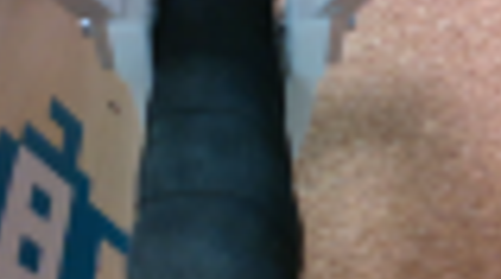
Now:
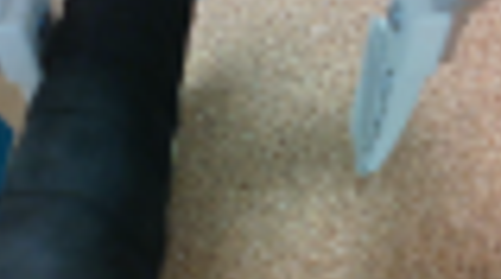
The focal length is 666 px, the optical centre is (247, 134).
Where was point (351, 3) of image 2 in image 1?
out of view
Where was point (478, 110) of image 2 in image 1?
out of view
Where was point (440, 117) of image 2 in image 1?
out of view
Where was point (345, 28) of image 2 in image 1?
out of view
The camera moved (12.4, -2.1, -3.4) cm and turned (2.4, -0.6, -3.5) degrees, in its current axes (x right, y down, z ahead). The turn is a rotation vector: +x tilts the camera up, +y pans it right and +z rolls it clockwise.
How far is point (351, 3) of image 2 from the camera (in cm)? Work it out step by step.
Same point in image 1: out of view, so can't triangulate
Depth ≈ 37.3 cm
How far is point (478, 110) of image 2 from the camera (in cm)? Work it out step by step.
Same point in image 1: out of view, so can't triangulate
Depth ≈ 29.3 cm
